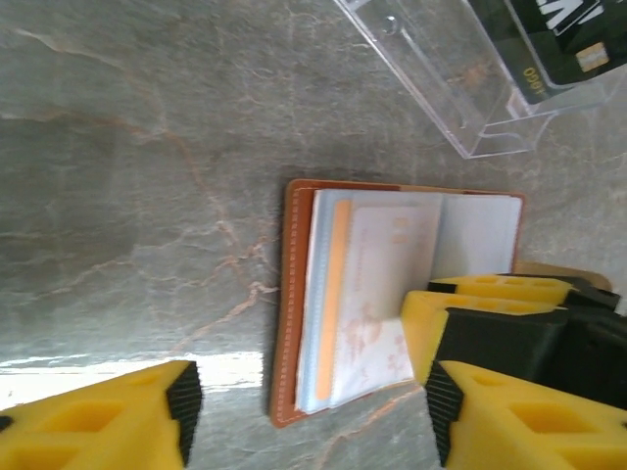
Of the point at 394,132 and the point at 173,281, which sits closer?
the point at 173,281

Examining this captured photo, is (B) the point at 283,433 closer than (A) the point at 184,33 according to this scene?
No

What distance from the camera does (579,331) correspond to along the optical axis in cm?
11.9

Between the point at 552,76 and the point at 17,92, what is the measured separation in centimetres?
19.4

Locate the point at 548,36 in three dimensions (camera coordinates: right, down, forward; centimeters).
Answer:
(9.4, -7.9, 15.0)

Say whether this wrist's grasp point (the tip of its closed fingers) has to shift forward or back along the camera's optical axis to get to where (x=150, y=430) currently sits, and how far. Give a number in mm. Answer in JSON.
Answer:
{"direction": "back", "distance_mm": 26}

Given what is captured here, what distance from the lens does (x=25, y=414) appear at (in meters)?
0.064

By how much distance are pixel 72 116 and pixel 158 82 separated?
2.6 cm

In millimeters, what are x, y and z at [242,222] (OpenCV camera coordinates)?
(-24, -5, 141)

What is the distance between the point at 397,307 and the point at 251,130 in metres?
0.103

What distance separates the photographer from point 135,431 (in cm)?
6.2

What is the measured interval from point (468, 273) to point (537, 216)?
0.078 m

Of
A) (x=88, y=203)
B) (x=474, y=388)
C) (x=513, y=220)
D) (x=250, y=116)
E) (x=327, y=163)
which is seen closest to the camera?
(x=474, y=388)

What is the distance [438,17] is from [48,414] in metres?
0.195

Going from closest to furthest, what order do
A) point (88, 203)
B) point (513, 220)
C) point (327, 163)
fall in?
point (88, 203)
point (327, 163)
point (513, 220)

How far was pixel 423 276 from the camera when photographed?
0.615 ft

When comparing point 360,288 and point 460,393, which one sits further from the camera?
point 360,288

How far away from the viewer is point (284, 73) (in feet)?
0.453

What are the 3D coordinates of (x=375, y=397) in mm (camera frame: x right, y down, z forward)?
(34, 83, 198)

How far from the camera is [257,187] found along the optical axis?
0.141 meters

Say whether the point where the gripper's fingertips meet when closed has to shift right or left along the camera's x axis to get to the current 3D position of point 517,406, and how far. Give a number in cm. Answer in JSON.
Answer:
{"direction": "right", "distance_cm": 3.7}

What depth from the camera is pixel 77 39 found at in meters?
0.105

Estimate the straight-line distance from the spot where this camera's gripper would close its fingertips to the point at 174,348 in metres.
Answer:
0.065

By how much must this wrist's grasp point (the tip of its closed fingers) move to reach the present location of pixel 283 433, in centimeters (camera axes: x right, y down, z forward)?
(-1.2, 5.3, 7.6)

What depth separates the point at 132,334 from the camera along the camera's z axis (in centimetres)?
12.8

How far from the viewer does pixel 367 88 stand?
0.520ft

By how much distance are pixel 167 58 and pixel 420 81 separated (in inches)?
4.32
